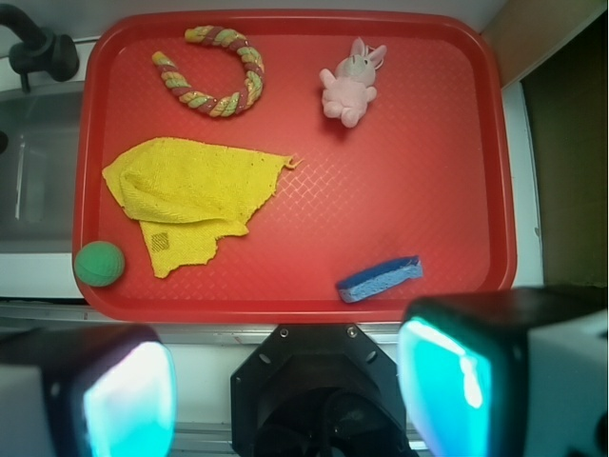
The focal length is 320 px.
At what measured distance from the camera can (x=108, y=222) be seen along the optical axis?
0.275 metres

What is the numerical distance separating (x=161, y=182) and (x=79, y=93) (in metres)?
0.132

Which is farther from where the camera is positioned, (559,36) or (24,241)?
(24,241)

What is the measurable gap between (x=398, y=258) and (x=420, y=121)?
0.133 m

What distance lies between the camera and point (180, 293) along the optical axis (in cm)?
27.2

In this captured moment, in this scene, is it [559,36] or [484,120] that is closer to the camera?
[559,36]

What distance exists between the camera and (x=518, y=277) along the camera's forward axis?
0.289 m

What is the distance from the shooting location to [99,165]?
0.278m

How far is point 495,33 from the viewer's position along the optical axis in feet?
0.932

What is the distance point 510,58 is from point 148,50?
0.342 m

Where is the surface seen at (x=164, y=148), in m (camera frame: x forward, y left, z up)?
(0.276, 0.111, 0.076)

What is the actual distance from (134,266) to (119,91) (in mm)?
164

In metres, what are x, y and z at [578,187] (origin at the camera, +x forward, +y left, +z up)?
(0.251, -0.252, 0.040)

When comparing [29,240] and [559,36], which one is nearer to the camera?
[559,36]

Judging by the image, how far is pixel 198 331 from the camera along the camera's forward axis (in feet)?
0.879

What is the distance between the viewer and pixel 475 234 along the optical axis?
0.286m

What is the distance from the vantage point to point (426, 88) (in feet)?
0.976

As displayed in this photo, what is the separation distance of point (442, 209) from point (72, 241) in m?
0.333

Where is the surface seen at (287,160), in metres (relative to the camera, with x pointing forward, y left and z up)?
(0.281, 0.001, 0.065)

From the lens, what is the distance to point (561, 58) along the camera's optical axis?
25.5 cm

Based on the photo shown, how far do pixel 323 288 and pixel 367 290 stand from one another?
40 mm
